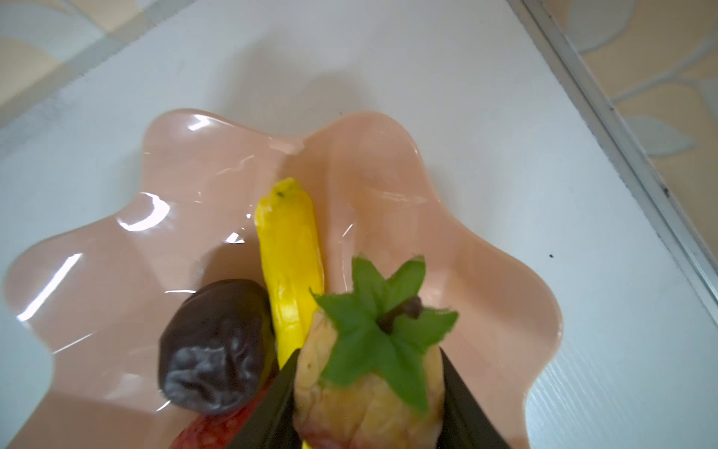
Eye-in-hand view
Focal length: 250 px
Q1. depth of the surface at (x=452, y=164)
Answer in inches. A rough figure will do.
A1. 7 inches.

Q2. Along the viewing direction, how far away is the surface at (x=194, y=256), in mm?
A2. 151 millimetres.

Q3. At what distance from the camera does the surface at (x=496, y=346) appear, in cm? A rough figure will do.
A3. 11 centimetres.

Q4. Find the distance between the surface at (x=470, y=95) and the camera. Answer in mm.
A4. 175 millimetres.

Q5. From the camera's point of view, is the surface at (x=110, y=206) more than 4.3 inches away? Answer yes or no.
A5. Yes.

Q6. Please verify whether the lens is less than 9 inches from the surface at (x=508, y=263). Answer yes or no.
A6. Yes.

